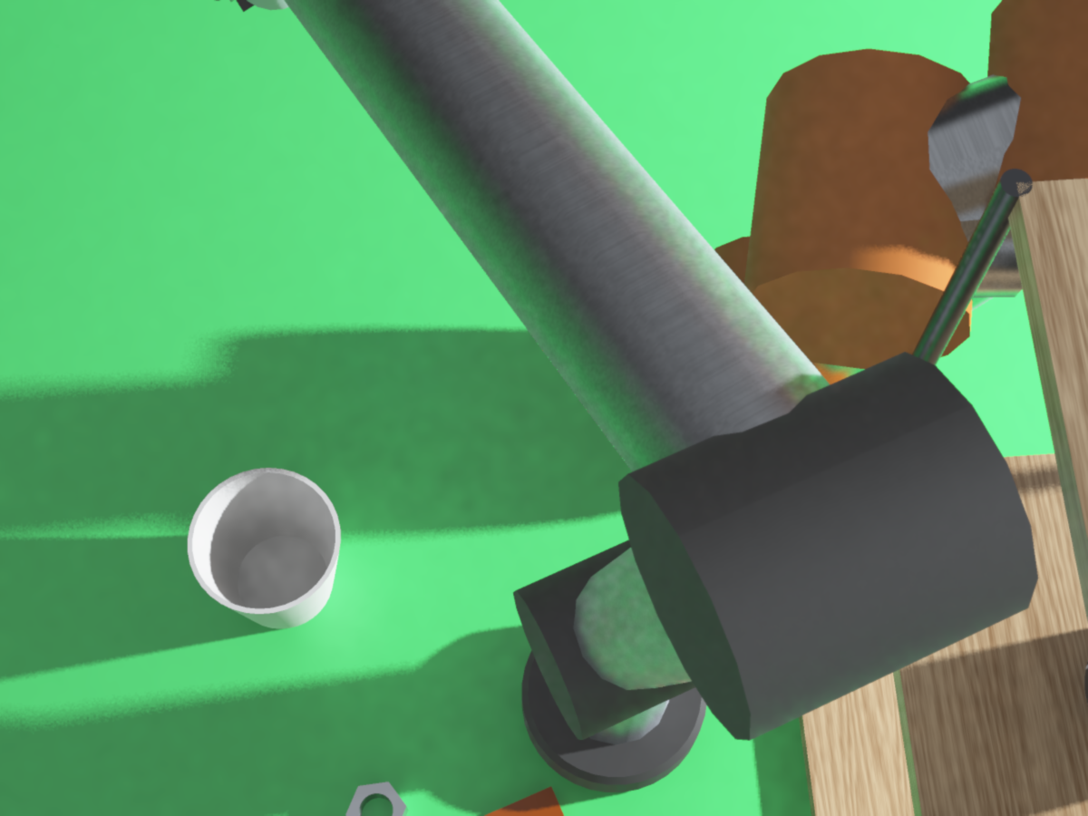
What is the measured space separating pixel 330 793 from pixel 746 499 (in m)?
0.647

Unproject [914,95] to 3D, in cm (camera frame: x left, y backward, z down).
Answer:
(-16.7, -78.4, -14.1)

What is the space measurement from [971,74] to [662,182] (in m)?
0.245

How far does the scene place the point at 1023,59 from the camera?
2.561ft

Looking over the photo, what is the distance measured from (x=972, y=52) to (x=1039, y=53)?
1.699 feet

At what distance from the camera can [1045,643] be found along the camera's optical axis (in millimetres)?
807

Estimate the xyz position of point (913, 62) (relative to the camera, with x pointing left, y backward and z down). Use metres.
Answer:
(-0.168, -0.790, -0.158)

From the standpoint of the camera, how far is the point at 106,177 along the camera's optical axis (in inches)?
48.37

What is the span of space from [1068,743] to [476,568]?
1.440 feet

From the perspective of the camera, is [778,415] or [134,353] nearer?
[778,415]

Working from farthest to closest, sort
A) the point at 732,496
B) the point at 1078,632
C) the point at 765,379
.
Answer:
the point at 1078,632 → the point at 765,379 → the point at 732,496

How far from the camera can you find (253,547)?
3.681 ft

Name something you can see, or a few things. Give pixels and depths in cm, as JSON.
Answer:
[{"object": "cup", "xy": [267, 546], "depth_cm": 112.3}]

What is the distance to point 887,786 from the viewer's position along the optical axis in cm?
105.7

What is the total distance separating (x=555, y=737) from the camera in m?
1.046

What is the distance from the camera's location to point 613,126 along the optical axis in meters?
1.247

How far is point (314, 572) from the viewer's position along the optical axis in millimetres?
1116

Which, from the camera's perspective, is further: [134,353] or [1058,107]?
[134,353]
